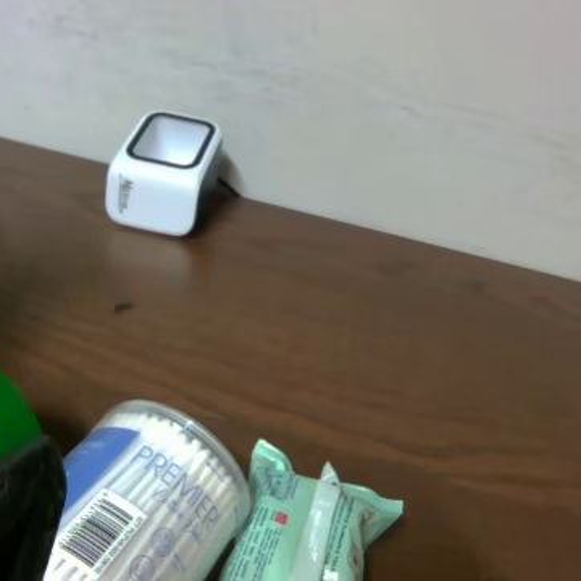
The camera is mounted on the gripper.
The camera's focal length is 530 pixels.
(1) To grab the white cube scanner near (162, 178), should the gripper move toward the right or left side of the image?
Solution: Left
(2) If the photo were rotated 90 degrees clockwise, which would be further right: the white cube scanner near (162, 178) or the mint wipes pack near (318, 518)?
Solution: The white cube scanner
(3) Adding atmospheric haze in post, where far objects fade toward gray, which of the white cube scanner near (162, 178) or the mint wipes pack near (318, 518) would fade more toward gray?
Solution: The white cube scanner
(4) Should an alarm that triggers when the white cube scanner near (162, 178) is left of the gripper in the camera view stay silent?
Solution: No
